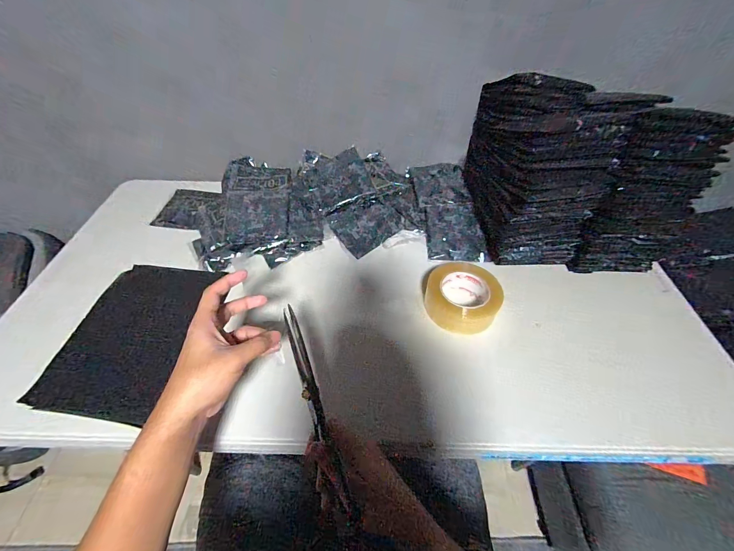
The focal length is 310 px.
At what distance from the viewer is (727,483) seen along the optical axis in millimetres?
675

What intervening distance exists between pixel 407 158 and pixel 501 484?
1040mm

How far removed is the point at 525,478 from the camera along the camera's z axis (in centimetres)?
97.6

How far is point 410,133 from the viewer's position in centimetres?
71.5

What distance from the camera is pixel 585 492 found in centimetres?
75.9

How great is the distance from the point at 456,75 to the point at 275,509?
855 millimetres

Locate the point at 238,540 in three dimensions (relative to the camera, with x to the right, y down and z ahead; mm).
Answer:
(-203, 419, 491)

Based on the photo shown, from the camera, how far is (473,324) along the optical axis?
0.52 metres

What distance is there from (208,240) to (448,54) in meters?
0.61

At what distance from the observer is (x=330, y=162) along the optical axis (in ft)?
2.28

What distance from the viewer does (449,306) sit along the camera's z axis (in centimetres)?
52.3

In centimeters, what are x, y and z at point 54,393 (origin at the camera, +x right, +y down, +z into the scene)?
(-45.5, 17.3, 45.3)

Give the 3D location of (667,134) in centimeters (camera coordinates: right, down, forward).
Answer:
(40.6, -19.0, 41.9)

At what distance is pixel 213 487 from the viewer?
1.942ft

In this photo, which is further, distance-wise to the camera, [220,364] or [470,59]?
[470,59]

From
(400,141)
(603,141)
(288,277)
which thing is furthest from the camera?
(400,141)

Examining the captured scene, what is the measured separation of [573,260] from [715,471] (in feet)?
1.92

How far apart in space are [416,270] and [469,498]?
406 mm

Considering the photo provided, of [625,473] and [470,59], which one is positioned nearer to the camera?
[470,59]

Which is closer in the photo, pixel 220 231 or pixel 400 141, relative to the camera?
pixel 220 231

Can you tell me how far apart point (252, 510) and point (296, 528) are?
0.10 m

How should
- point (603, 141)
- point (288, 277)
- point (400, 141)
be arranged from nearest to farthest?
1. point (603, 141)
2. point (288, 277)
3. point (400, 141)

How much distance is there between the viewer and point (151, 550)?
288mm
